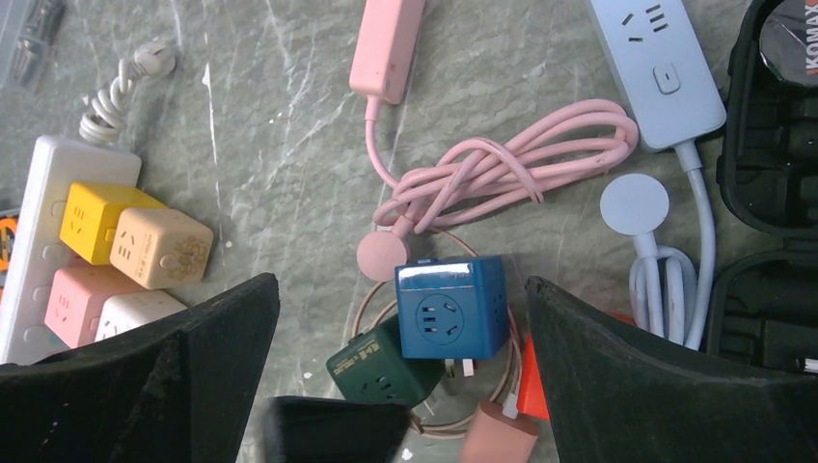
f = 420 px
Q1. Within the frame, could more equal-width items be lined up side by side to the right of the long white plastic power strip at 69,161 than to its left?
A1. yes

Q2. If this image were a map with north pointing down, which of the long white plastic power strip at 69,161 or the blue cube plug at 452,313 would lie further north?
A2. the blue cube plug

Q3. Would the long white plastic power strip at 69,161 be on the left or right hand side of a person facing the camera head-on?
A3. right

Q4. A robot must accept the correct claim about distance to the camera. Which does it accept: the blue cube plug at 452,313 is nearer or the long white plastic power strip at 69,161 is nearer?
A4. the blue cube plug is nearer

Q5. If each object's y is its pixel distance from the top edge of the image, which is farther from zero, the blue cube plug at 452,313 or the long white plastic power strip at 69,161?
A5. the blue cube plug

